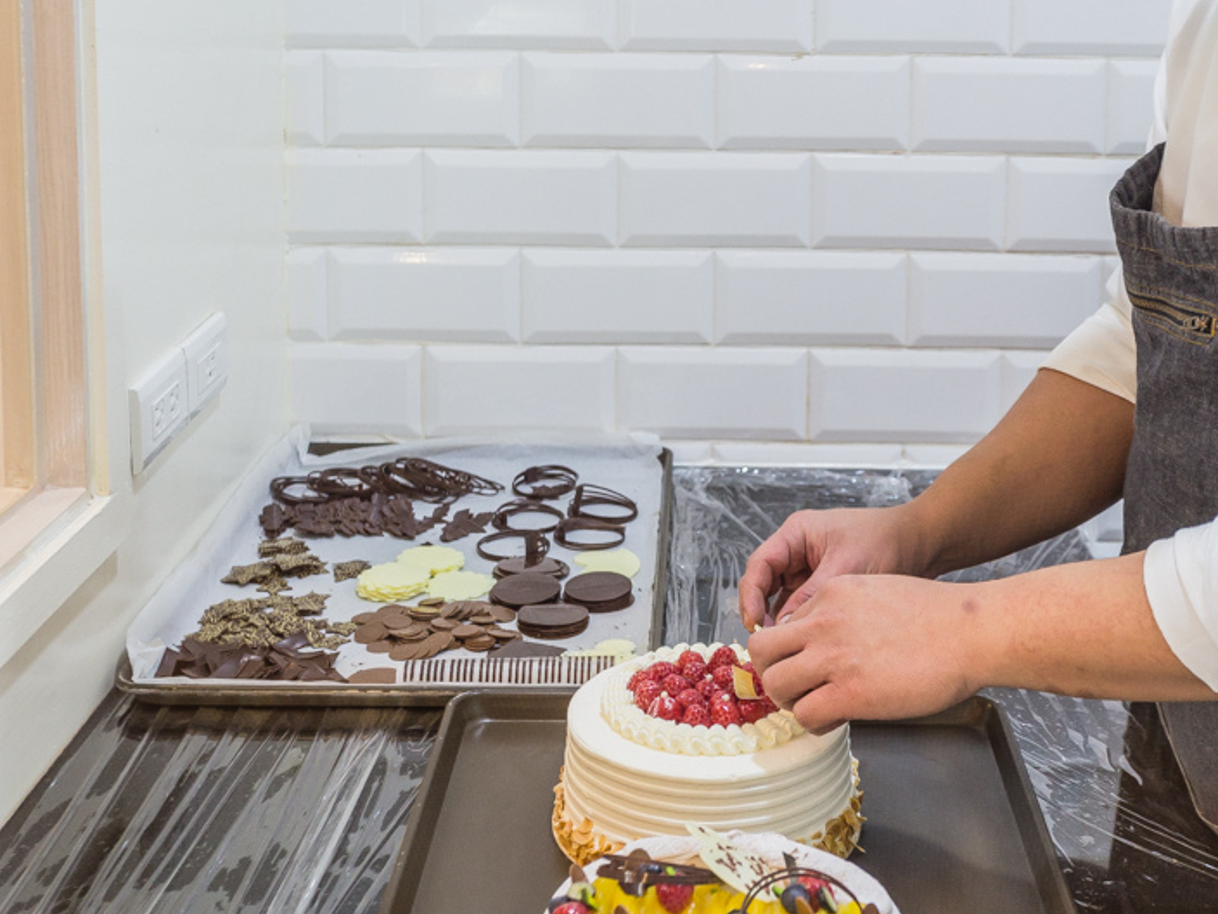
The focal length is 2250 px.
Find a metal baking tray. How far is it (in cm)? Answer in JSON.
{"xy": [390, 691], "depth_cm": 141.5}
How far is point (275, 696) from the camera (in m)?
1.41
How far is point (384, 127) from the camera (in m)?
1.85
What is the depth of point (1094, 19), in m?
1.83
